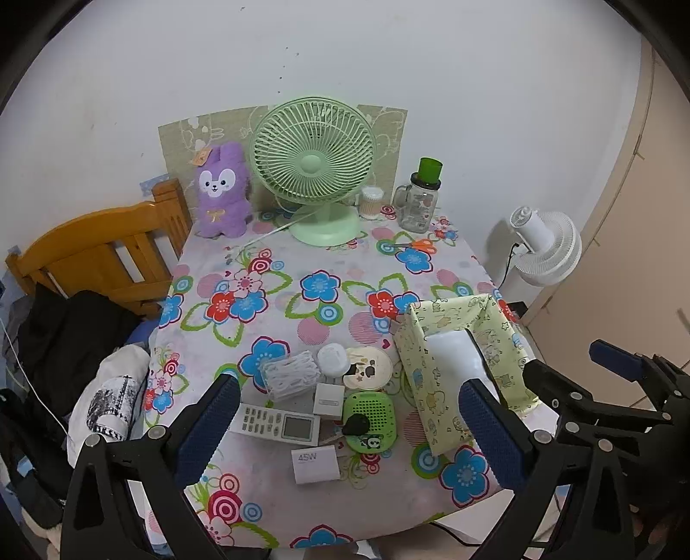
In the comparison between the cotton swab pot @ 371,201 and the green speaker @ 373,418, the closer to the camera is the green speaker.
The range from the camera to the white remote @ 277,424 is 31.5 centimetres.
From the viewpoint of this photo, the round tin @ 368,368 is 39.0 centimetres away.
Between pixel 295,200 and the yellow-green fabric basket @ 497,340, the one that comes first in depth is the yellow-green fabric basket @ 497,340.
In camera coordinates, the small white adapter @ 329,399 has a depth of 34.1 centimetres.
The white round case @ 331,359 appears at a camera distance of 38.2 centimetres.
Relative to the camera, pixel 242,227 sits at a depth of 57.7 centimetres.
